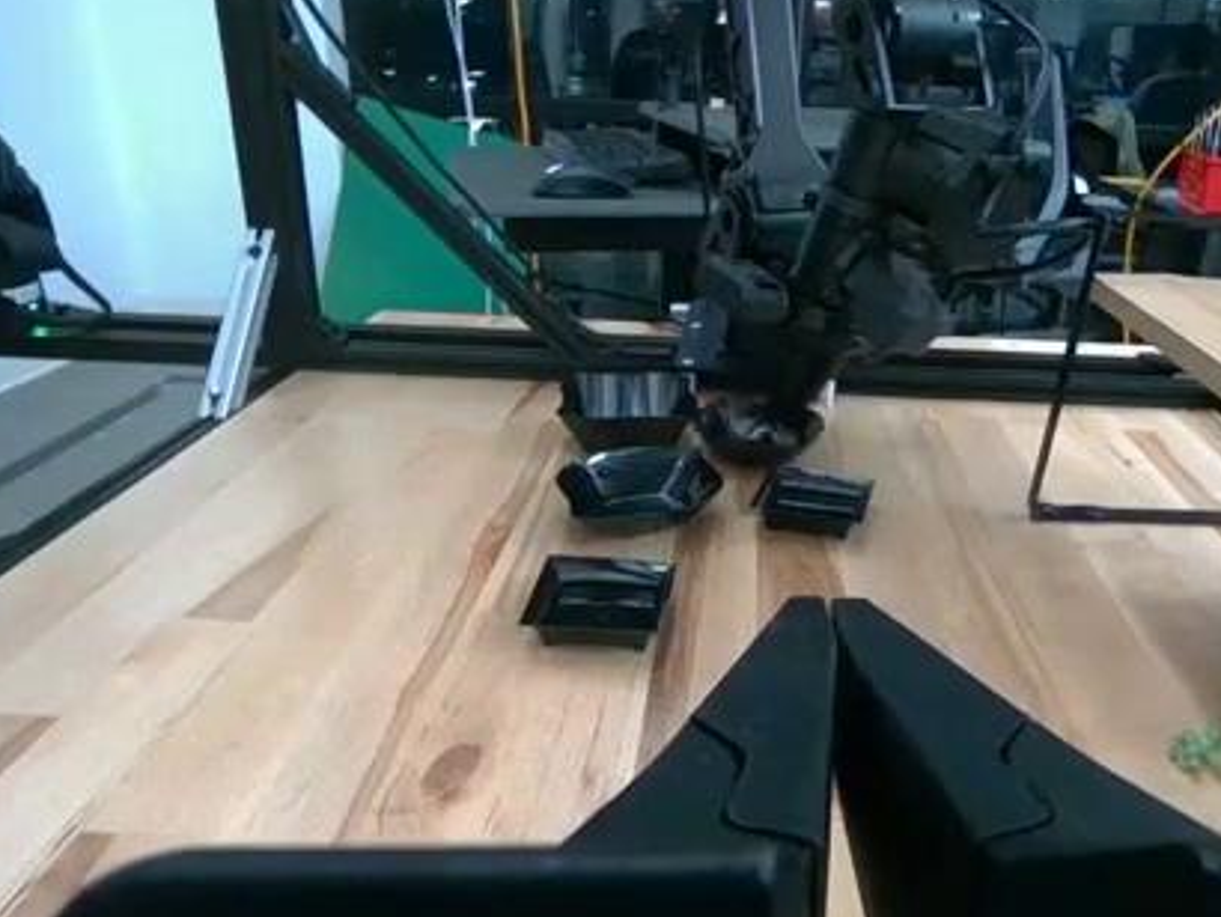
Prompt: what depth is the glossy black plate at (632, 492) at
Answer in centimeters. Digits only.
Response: 51.0

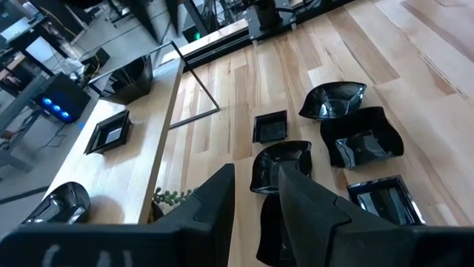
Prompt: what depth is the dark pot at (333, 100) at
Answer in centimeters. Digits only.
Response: 40.6

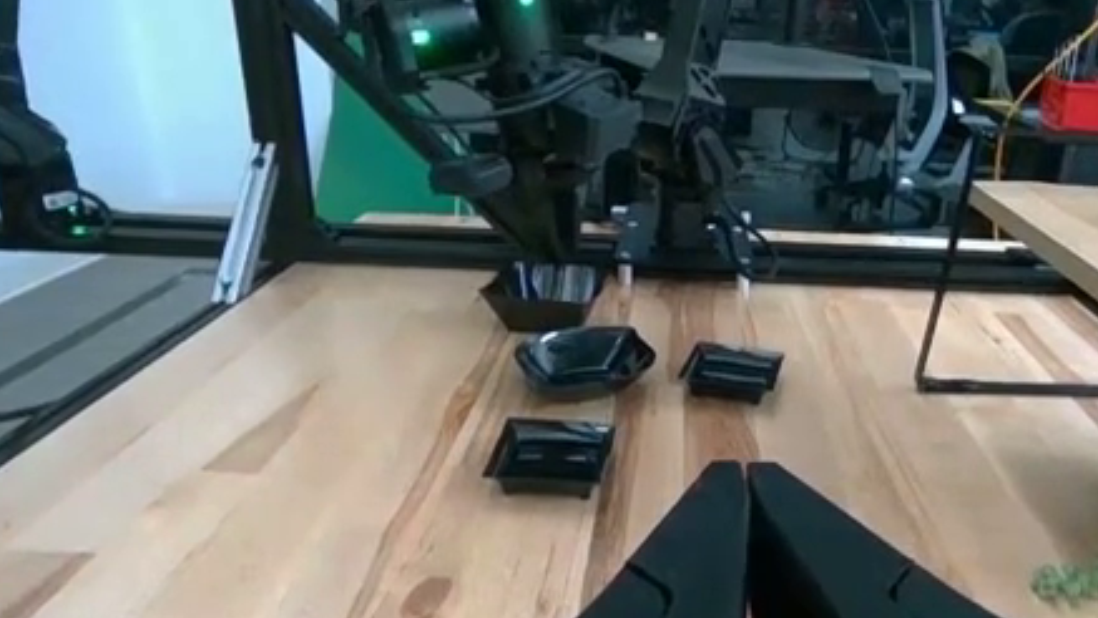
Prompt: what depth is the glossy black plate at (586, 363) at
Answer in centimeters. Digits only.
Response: 51.4

